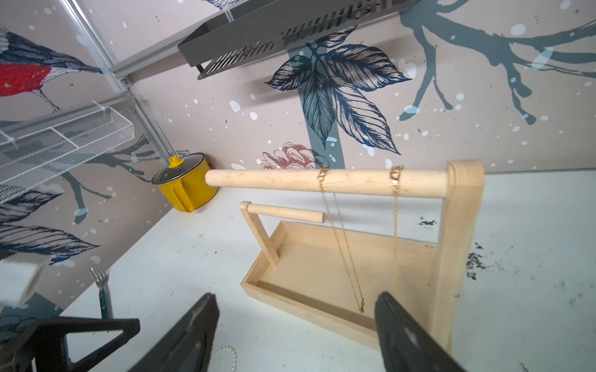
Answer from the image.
Tell me how far into the scene the tray at [281, 298] sits, measured from the camera.
Answer: ~13 inches
Distance of the tall bar at [264, 180] from the lens?
Answer: ~8 inches
Could you estimate how far point [83, 16] is from the camera?
Answer: ~22 inches
depth from camera for point [304, 282]
Answer: ~15 inches
Need depth of the post at [458, 241] from the camera.
Answer: ~5 inches
What's the distance from my viewpoint to point [523, 104]?
Answer: ~16 inches
depth check: point [436, 310] vs point [182, 122], which is farther
Answer: point [182, 122]
Find the depth of point [213, 253].
Answer: ~20 inches
